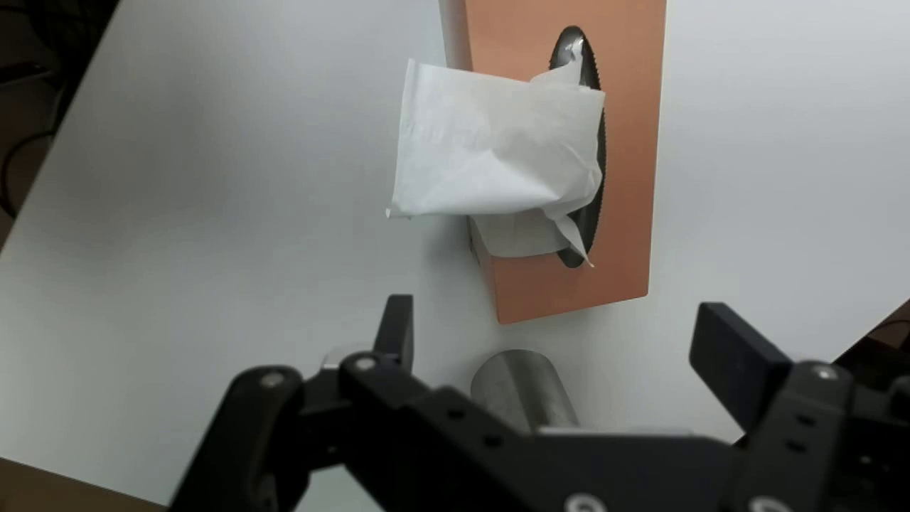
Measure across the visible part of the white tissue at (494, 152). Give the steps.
True span: about 9.7 cm
Opposite edges: (398, 150), (596, 156)
Apparent span = sqrt((596 - 398)^2 + (156 - 150)^2) = 198 px
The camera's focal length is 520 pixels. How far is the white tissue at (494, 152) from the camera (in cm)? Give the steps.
Distance = focal length * true span / apparent span = 520 * 9.7 / 198 = 25.5 cm
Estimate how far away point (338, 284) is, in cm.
48.6
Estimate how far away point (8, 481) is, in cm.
81.2
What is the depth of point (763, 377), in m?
0.126
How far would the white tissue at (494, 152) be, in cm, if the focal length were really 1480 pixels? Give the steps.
Distance = focal length * true span / apparent span = 1480 * 9.7 / 198 = 72.5 cm
